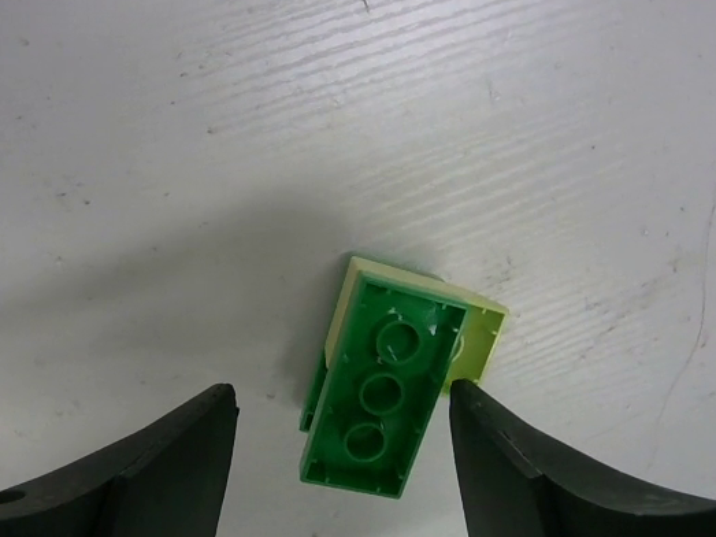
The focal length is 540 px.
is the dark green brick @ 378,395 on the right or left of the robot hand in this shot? right
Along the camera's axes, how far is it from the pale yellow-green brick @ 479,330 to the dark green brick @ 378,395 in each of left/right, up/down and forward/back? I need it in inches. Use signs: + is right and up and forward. [-1.2, -0.7, -0.3]
